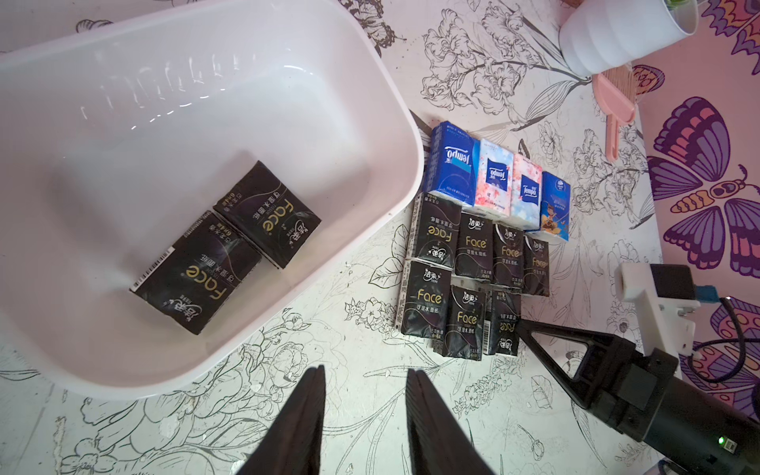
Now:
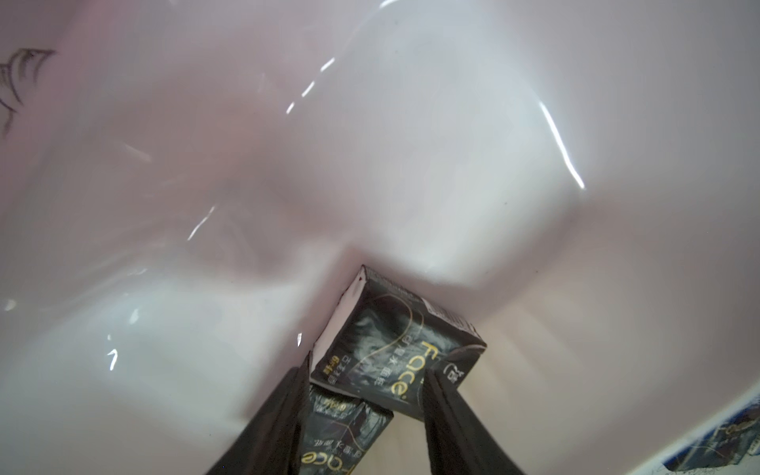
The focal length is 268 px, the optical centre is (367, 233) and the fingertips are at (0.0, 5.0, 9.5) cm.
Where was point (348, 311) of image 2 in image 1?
[243, 173]
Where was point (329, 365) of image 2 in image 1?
[227, 198]
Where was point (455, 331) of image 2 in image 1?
[303, 206]
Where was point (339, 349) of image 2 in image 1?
[235, 190]
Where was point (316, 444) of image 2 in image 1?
[202, 259]
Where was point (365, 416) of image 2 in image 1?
[242, 247]
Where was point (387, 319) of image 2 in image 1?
[267, 179]
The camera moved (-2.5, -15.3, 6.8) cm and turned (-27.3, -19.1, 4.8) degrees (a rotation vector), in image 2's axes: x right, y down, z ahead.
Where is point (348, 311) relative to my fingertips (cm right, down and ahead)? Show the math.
Match in image 1: (243, 173)
Lens distortion: small
Corrected for the turn = (243, 173) rotated by (27.3, 19.1, -4.8) degrees = (314, 35)
Shift in y = 35 - 311 = -276 px
Pixels from centre = 35 - 233 = -198 px
Depth = (focal length * move down - pixels from centre * move ahead) / shift = (268 * (-15.3) - (-198) * 6.8) / (-276) = (-4100.4 - (-1346.4)) / (-276) = -2754 / (-276) = 10.0 cm
Right of the camera ~ -0.7 cm
Down from the camera ~ 2.7 cm
From the fingertips = (right, down, depth) - fingertips = (-0.7, 2.7, 10.0) - (0.0, 5.0, 9.5) = (-0.7, -2.3, 0.5) cm
Between the fingers? no
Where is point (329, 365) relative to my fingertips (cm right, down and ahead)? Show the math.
Match in image 1: (227, 198)
Lens distortion: small
Corrected for the turn = (227, 198) rotated by (27.3, 19.1, -4.8) degrees = (306, 71)
Shift in y = 71 - 365 = -294 px
Pixels from centre = 71 - 233 = -162 px
Depth = (focal length * move down - pixels from centre * move ahead) / shift = (268 * (-15.3) - (-162) * 6.8) / (-294) = (-4100.4 - (-1101.6)) / (-294) = -2998.8 / (-294) = 10.2 cm
Right of the camera ~ -1.5 cm
Down from the camera ~ 4.7 cm
From the fingertips = (right, down, depth) - fingertips = (-1.5, 4.7, 10.2) - (0.0, 5.0, 9.5) = (-1.5, -0.3, 0.7) cm
Between the fingers? maybe
